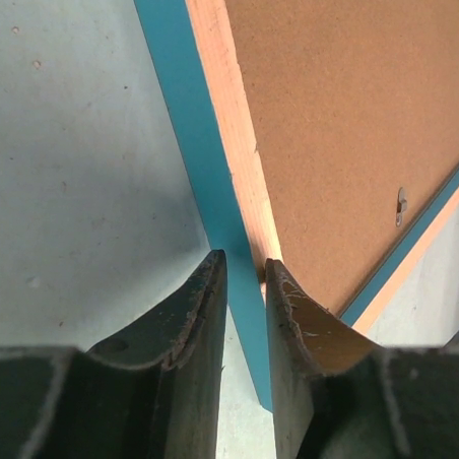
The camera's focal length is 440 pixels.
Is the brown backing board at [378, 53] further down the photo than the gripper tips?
no
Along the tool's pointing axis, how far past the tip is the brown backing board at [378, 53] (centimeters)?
roughly 11.5 cm
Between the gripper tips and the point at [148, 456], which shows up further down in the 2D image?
the point at [148, 456]
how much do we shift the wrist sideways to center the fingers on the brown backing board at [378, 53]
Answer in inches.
right by 2.6 in
